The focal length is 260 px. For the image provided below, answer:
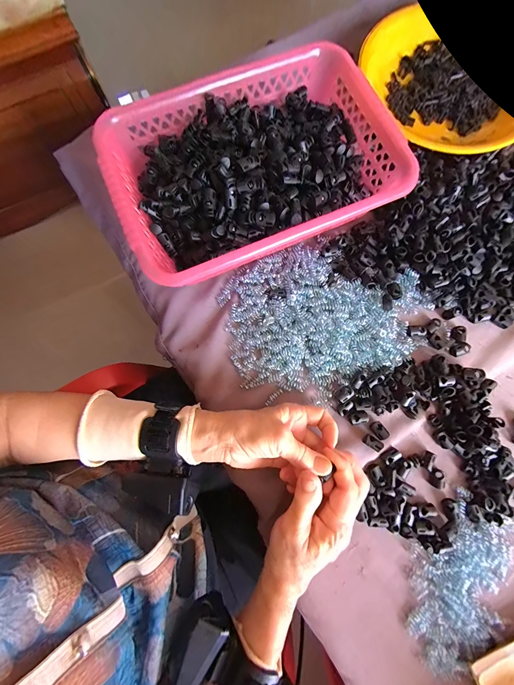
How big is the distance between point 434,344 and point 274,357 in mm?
192

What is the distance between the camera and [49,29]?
47.6 cm

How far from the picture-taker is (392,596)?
0.881 feet

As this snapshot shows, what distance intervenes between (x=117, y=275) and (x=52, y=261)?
295 millimetres

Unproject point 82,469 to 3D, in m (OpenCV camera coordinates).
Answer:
(-0.187, 0.136, 0.280)

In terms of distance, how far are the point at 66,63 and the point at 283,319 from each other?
783mm

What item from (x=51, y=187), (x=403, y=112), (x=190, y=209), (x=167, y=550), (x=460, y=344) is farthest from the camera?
(x=51, y=187)

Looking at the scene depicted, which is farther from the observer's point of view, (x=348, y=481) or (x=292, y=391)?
(x=292, y=391)

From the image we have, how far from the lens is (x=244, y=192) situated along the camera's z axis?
26.3 cm

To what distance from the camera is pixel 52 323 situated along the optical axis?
4.050ft

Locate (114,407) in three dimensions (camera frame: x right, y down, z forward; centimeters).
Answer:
(-13.7, 6.3, 25.2)

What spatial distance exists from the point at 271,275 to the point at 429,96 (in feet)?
1.147

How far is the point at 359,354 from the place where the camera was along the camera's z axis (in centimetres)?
30.0

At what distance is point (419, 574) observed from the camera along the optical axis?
269mm

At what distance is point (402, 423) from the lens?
11.66 inches

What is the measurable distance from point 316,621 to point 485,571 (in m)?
0.178

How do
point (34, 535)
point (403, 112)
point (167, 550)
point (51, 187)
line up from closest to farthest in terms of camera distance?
1. point (34, 535)
2. point (167, 550)
3. point (403, 112)
4. point (51, 187)

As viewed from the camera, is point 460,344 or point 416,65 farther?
point 416,65

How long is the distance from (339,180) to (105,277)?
1273 millimetres

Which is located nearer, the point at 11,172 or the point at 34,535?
the point at 34,535

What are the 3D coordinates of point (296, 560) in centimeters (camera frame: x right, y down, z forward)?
(3.3, 18.1, 21.7)

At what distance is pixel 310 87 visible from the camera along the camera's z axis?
337 mm

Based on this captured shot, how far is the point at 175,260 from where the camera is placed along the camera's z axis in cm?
30.2
